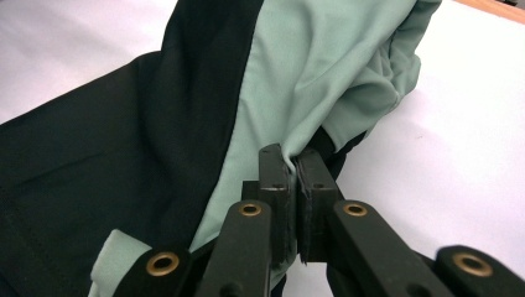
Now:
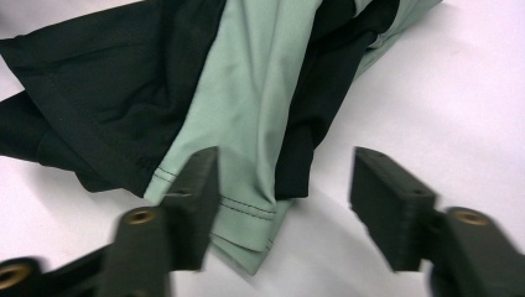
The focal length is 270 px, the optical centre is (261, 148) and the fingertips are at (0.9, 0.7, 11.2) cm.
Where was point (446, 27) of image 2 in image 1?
[412, 110]
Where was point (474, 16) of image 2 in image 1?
[436, 100]
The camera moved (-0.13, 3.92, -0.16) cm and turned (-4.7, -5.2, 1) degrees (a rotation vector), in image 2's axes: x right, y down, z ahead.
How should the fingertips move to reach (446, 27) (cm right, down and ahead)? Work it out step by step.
Match in image 1: (412, 110)
Lens distortion: small
With the camera's turn undone = (412, 110) rotated by (4.7, 5.2, -1) degrees = (448, 81)
Shift in y = 81 − 27 = 54 px
Pixels from centre = 81 − 148 = -67 px
Depth = (focal length × move down − pixels from centre × move ahead) ÷ shift = (270 × 3.92 − (-67) × (-0.16)) ÷ 54 = (1058.4 − 10.72) ÷ 54 = 1047.68 ÷ 54 = 19.4 cm
Right of the camera ≈ 13.4 cm
Down from the camera ≈ -8.8 cm
From the fingertips = (right, down, depth) − fingertips = (13.4, -8.8, 19.4) − (0.9, 0.7, 11.2) = (12.5, -9.5, 8.2) cm
Is that point where the fingertips would close? no
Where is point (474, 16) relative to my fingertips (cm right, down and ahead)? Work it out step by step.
Match in image 1: (436, 100)
Lens distortion: small
With the camera's turn undone = (436, 100) rotated by (4.7, 5.2, -1) degrees = (476, 69)
Shift in y = 69 − 16 = 53 px
Pixels from centre = 69 − 148 = -79 px
Depth = (focal length × move down − pixels from centre × move ahead) ÷ shift = (270 × 3.92 − (-79) × (-0.16)) ÷ 53 = (1058.4 − 12.64) ÷ 53 = 1045.76 ÷ 53 = 19.7 cm
Right of the camera ≈ 15.7 cm
Down from the camera ≈ -9.8 cm
From the fingertips = (right, down, depth) − fingertips = (15.7, -9.8, 19.7) − (0.9, 0.7, 11.2) = (14.8, -10.5, 8.5) cm
Is that point where the fingertips would close? no
